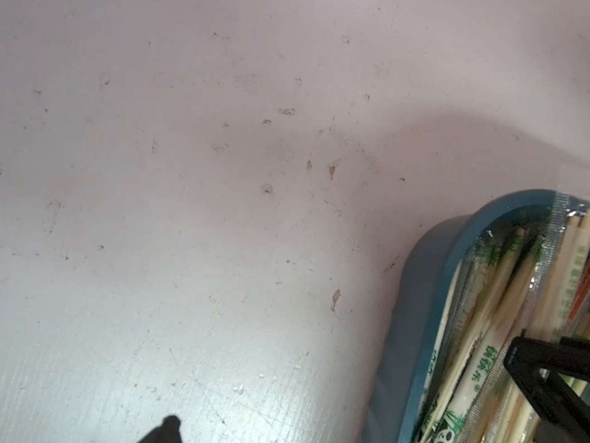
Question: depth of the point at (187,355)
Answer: 18.5 centimetres.

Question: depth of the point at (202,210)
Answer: 18.6 centimetres.

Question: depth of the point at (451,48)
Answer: 20.1 centimetres.

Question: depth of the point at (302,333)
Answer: 19.1 centimetres.

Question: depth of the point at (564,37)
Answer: 20.9 centimetres.

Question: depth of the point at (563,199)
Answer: 14.4 centimetres.

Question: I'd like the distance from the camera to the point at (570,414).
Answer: 14.2 centimetres.

